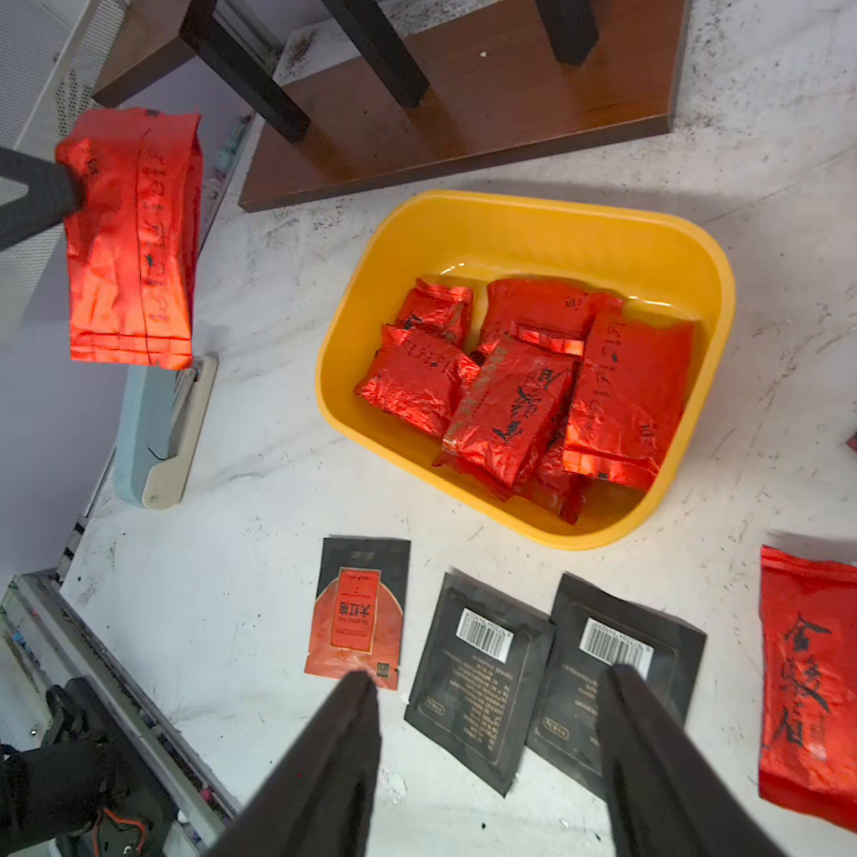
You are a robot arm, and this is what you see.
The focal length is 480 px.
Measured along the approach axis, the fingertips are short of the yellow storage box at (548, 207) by 23.1 cm.
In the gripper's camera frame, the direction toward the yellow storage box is up.
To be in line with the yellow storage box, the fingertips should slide 3.4 cm to the right.
